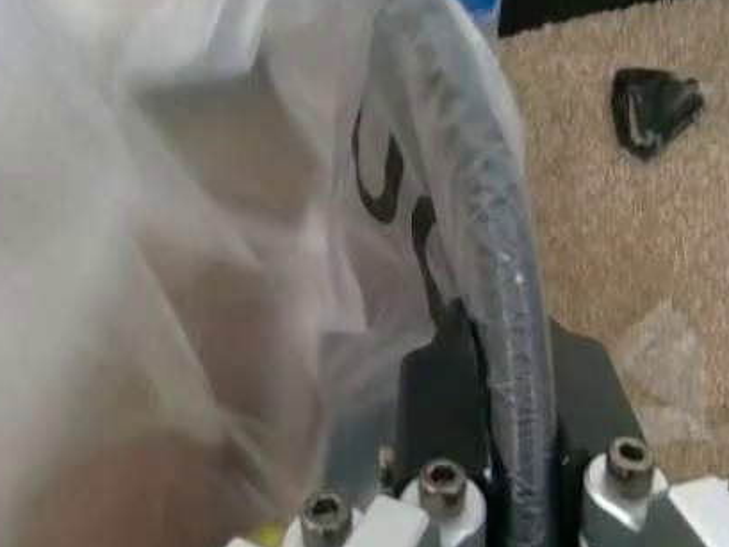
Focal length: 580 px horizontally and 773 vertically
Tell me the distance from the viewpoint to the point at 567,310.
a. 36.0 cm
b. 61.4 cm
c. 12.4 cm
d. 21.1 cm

a. 36.0 cm

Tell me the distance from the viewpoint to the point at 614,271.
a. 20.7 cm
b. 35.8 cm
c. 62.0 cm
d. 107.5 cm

b. 35.8 cm

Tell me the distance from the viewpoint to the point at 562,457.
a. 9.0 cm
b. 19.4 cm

a. 9.0 cm

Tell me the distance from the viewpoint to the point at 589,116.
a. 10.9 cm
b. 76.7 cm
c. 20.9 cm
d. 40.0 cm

d. 40.0 cm

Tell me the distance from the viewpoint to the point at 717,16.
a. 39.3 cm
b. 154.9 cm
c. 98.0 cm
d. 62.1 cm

a. 39.3 cm

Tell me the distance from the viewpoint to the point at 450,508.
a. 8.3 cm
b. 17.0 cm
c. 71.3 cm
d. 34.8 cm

a. 8.3 cm

